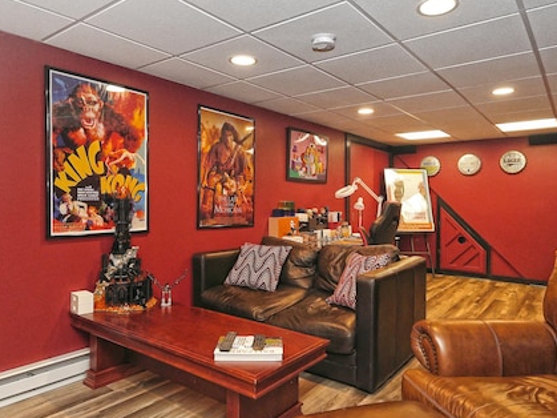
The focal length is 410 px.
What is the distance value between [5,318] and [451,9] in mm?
3169

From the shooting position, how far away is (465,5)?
220 cm

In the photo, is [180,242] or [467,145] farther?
[467,145]

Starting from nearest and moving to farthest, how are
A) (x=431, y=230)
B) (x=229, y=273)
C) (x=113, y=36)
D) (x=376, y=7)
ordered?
(x=376, y=7) < (x=113, y=36) < (x=229, y=273) < (x=431, y=230)

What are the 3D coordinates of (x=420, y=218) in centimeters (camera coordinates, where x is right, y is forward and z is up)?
(234, 676, -17)

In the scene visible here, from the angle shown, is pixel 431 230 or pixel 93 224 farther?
pixel 431 230

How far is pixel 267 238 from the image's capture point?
430cm

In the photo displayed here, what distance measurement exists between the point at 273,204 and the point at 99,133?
7.15 feet

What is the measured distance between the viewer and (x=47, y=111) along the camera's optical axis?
275 cm

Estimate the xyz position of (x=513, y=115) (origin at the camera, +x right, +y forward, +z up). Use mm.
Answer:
(2729, 4818, 1080)

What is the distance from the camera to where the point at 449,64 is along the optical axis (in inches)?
122

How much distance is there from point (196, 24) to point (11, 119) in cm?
129

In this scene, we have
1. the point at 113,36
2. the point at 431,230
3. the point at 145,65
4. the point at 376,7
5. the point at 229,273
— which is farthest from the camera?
the point at 431,230

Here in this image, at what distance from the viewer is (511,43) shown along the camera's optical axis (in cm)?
269

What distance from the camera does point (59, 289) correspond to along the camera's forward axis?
9.29 feet

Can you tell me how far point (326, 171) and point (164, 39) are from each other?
3.34 metres

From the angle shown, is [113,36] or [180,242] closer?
[113,36]

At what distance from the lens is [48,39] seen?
268 cm

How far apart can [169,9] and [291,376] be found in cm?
205

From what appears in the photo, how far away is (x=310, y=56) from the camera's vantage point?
9.72 feet

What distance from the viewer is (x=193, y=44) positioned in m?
2.75

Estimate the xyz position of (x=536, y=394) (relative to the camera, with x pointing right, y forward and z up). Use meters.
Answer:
(1.03, 1.61, -0.74)

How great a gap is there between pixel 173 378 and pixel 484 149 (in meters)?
6.03
